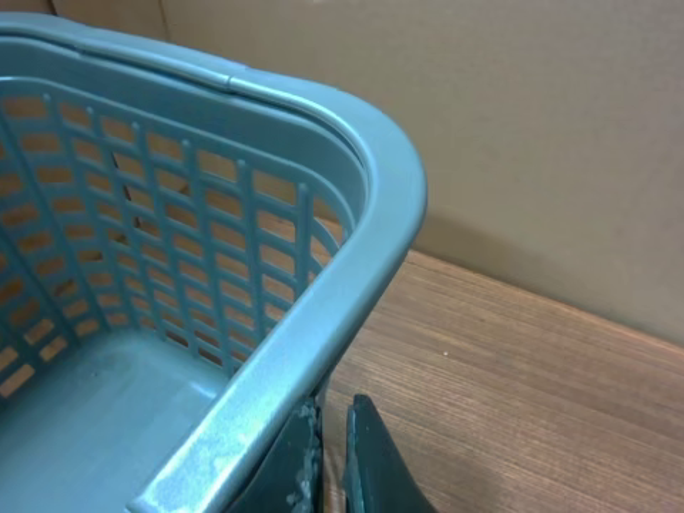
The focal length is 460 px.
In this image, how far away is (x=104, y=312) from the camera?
34.9 centimetres

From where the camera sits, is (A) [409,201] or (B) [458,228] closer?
(A) [409,201]

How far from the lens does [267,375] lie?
9.8cm

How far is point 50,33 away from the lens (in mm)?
194

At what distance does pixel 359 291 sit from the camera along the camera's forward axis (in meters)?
0.113

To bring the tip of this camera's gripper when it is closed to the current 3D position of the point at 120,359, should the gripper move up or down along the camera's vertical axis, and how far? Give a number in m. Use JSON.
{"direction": "down", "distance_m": 0.045}

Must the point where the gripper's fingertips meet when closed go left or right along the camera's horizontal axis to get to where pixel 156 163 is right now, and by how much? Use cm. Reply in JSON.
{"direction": "left", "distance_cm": 8.7}

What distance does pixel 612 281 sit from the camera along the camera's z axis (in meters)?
0.437

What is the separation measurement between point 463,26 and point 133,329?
13.65 inches

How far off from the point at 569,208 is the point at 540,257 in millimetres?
65

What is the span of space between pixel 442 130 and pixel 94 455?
374 mm

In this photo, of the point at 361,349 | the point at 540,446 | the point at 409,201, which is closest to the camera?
the point at 409,201

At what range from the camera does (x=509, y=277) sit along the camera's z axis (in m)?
0.496

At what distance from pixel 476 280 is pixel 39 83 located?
0.417 meters

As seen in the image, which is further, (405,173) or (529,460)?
(529,460)

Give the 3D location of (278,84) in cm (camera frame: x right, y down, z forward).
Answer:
(-2.3, -6.3, 17.0)

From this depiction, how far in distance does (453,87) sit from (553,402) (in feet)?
0.926

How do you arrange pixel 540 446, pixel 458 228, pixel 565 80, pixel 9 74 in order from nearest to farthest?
pixel 9 74 → pixel 565 80 → pixel 540 446 → pixel 458 228

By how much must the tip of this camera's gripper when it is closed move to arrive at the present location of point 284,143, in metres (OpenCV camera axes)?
(-0.020, -0.077, 0.083)

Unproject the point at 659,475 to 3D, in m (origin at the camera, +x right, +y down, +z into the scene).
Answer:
(0.244, 0.169, 0.354)

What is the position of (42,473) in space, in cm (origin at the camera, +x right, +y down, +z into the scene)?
(-19.3, 14.0, 29.3)

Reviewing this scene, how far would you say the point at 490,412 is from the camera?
1.289 ft

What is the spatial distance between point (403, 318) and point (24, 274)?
32.0cm

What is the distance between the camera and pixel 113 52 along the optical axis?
186 mm

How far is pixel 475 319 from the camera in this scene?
46.1 centimetres

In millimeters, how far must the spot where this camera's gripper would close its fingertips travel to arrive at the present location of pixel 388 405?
320

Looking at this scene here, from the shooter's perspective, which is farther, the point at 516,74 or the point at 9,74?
the point at 516,74
